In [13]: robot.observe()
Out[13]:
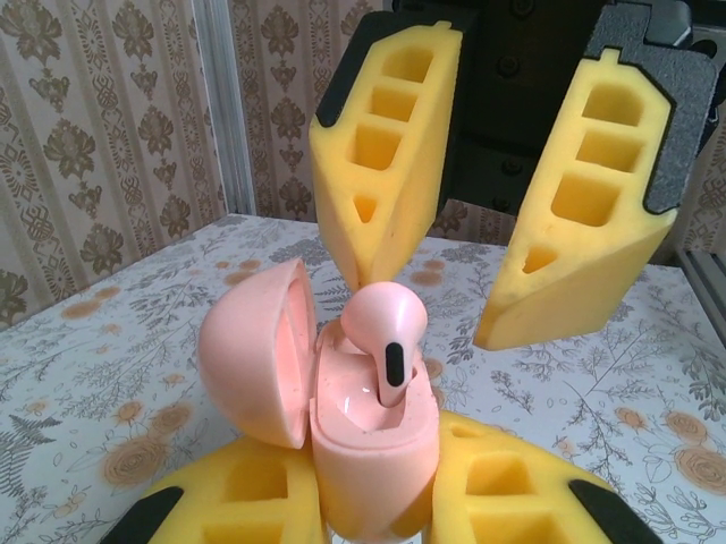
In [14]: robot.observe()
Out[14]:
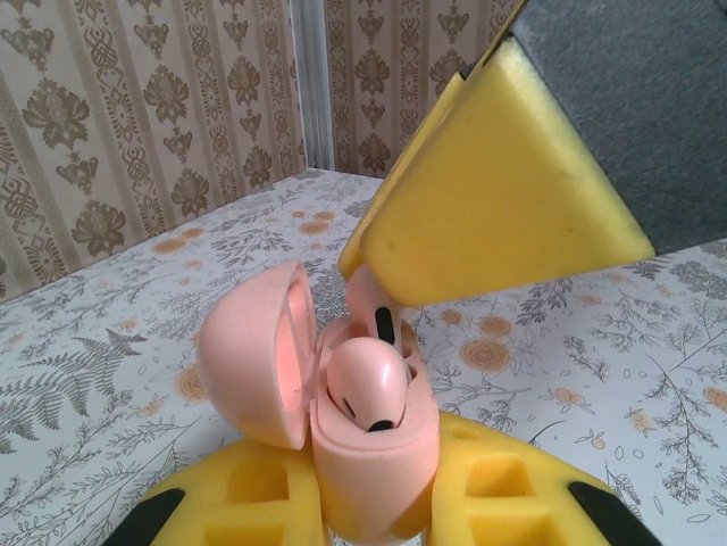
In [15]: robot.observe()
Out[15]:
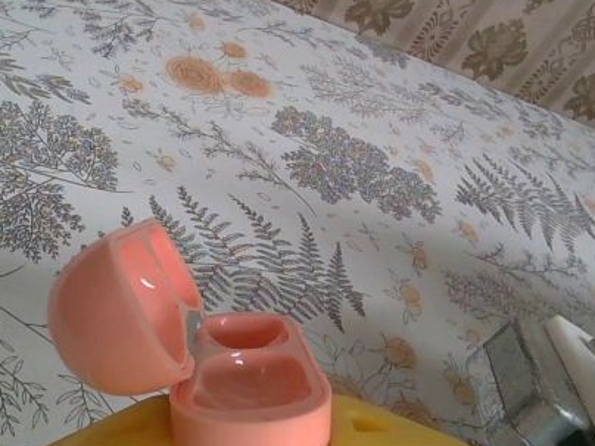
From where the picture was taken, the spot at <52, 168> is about 0.277 m away.
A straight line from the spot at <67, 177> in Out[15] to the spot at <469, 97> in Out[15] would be 0.407 m long.
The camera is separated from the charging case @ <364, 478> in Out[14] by 0.061 m.
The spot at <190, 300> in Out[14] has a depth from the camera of 0.441 m.
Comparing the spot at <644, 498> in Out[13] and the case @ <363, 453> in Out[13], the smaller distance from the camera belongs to the case @ <363, 453> in Out[13].
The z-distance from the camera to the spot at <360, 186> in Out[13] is 0.090 m.
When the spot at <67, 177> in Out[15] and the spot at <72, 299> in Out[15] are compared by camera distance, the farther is the spot at <67, 177> in Out[15].
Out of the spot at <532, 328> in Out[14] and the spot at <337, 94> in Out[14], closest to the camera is the spot at <532, 328> in Out[14].
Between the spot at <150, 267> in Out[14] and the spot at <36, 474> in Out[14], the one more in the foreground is the spot at <36, 474> in Out[14].
